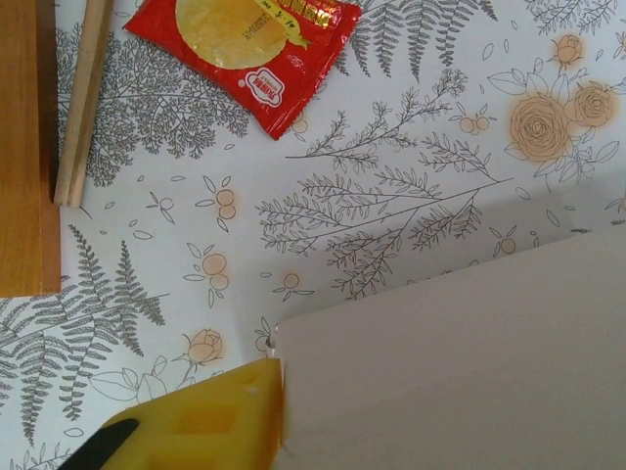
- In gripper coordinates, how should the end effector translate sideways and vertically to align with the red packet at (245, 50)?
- Go 0.039 meters left and 0.072 meters up.
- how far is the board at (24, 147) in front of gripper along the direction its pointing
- 0.114 meters ahead.
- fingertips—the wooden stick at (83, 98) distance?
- About 0.187 meters.
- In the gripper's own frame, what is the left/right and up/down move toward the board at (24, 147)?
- I'd say 0.144 meters left and 0.030 meters up.
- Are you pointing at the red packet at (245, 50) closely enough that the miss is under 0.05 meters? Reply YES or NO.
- NO.
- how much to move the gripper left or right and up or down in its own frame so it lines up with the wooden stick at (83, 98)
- Move 0.121 meters left and 0.051 meters up.
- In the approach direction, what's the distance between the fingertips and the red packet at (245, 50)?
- About 0.152 meters along the axis.
